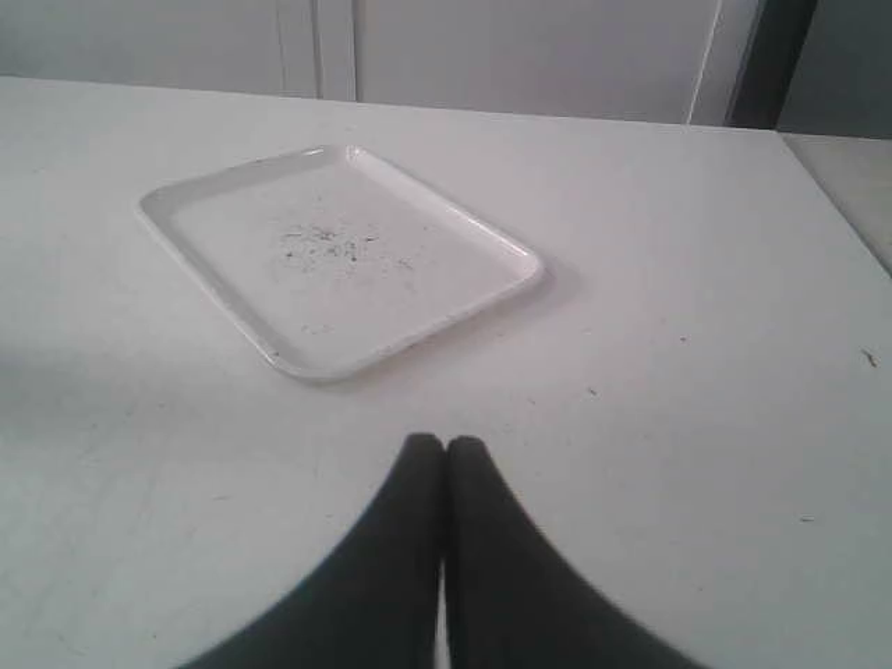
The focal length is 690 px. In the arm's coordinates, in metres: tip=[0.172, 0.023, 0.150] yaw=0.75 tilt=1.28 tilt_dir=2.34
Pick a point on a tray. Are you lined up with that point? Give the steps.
Tray: pixel (183, 222)
Where the gripper would land, going straight down: below the image
Gap right in the image ≈ -0.187 m
Gap up in the image ≈ 0.354 m
Image right, in the arm's axes = (cos(yaw), sin(yaw)) = (cos(0.75), sin(0.75)) = (0.732, 0.682)
Image up, in the arm's axes = (-sin(yaw), cos(yaw)) = (-0.682, 0.732)
Move = gap right · image right + gap up · image up = -0.187 · (0.732, 0.682) + 0.354 · (-0.682, 0.732) = (-0.378, 0.132) m
New position = tip + move = (0.172, 0.023) + (-0.378, 0.132) = (-0.206, 0.155) m
Length of the move = √((-0.378)² + 0.132²) = 0.400 m
Lined up (within 0.02 m)? 0.400 ≥ 0.02, so no
